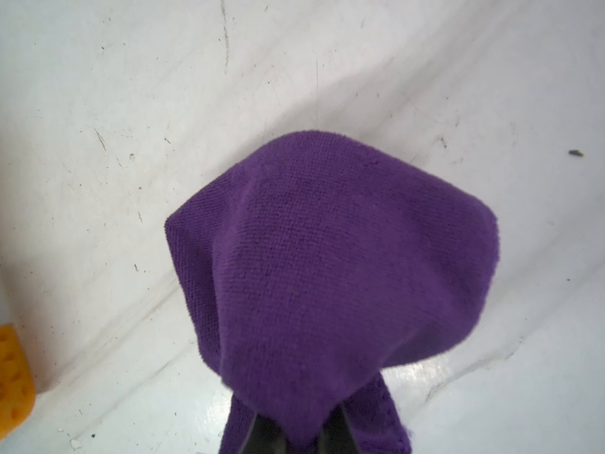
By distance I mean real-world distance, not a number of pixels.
How far is the spot at pixel (104,333) located from the spot at pixel (537,195)?
=> Looks like 26.7 cm.
What's the range from the camera to the spot at pixel (180,142)?
=> 16.4 cm from the camera.
I need to know if the spot at pixel (537,195) is closer than 8 cm to the camera.
=> no
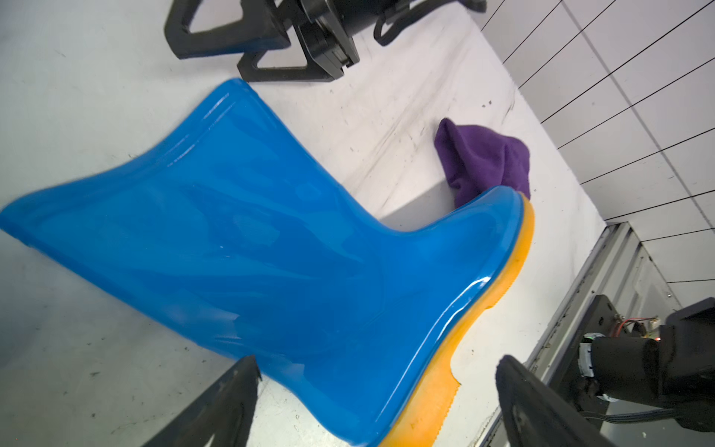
How far is the spot at pixel (592,368) located from the spot at pixel (148,13)?
=> Looks like 56.1 cm.
What's the range from the camera to the spot at pixel (367,147)?
=> 27.1 cm from the camera.
I need to know if the spot at pixel (169,179) is closer than 34 cm to the camera.
=> yes
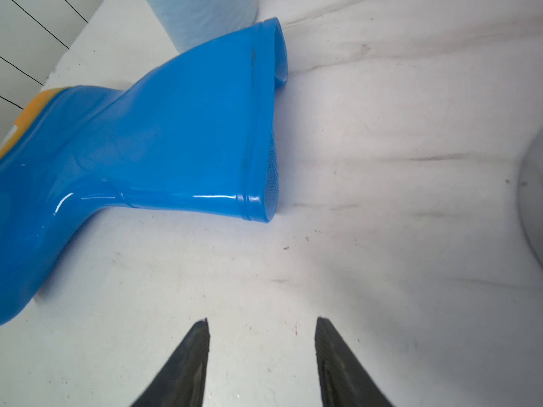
How far is the spot at pixel (124,235) located from the spot at pixel (454,152)?
=> Looks like 27.4 cm.
What's the range from the camera to the spot at pixel (148,124)?
=> 19.1 cm from the camera.
I need to know if the spot at pixel (144,197) is closer than 8 cm to the camera.
=> no
